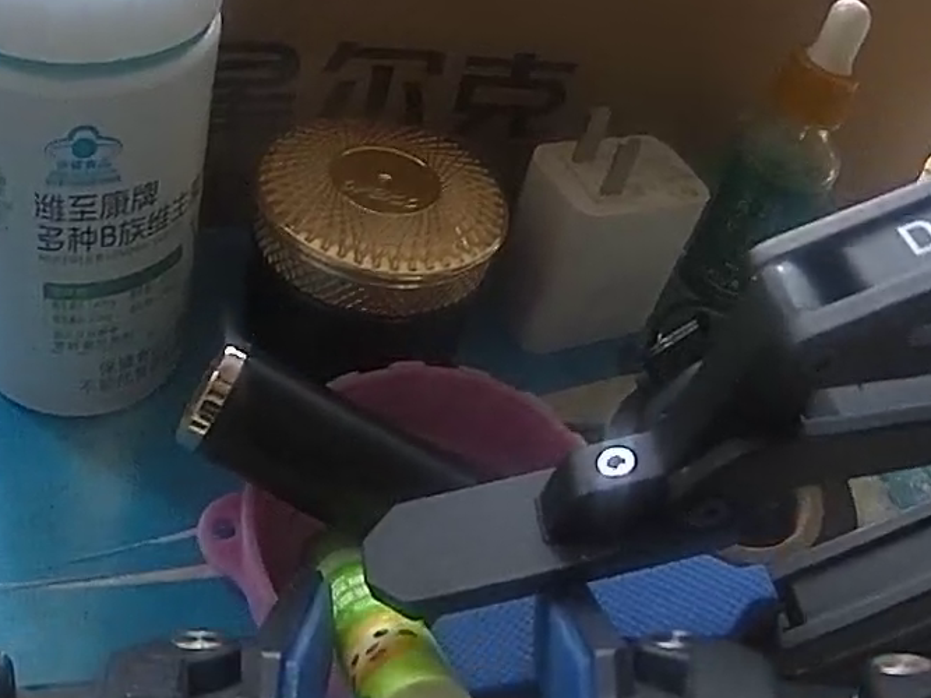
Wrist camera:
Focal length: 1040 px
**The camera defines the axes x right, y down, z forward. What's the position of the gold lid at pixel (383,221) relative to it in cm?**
[-1.1, -2.8, 22.2]

